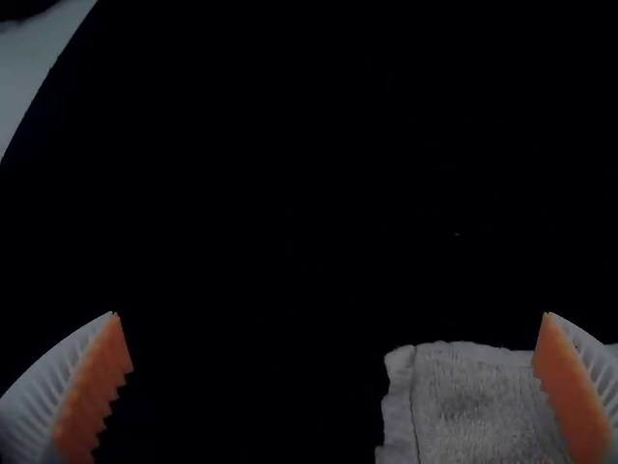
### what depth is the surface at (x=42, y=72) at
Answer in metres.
0.440 metres

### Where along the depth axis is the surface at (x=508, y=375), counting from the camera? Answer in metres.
0.194 metres

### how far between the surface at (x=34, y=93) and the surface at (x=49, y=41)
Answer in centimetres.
11.9 centimetres

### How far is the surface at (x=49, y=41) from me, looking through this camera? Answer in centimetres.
48.7 centimetres

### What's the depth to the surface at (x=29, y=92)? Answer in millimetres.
421 millimetres

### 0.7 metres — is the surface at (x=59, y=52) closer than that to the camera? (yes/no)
yes

